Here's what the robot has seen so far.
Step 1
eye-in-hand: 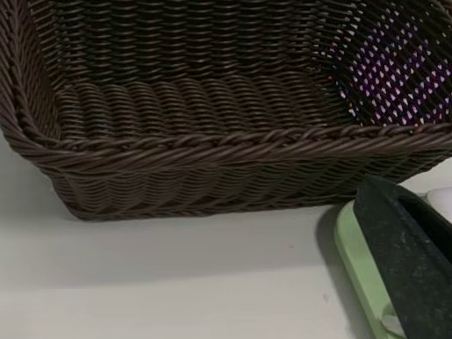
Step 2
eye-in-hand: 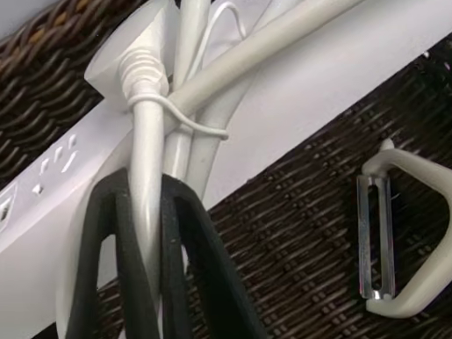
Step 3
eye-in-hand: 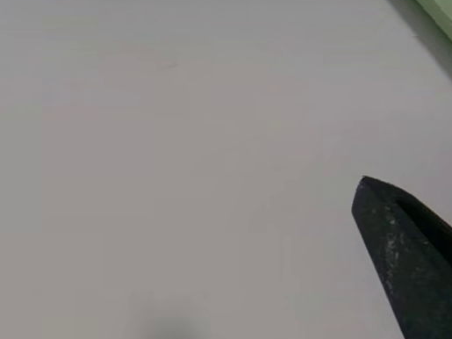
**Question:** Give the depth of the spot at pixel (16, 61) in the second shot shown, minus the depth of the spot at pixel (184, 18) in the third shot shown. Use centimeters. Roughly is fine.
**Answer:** -14

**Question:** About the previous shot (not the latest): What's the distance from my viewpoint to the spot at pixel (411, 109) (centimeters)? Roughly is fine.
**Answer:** 27

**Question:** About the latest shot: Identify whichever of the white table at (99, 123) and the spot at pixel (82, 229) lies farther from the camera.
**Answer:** white table at (99, 123)

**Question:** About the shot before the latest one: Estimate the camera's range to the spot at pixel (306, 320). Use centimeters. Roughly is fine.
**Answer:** 24

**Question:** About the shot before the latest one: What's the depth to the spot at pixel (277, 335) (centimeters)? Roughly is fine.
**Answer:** 24

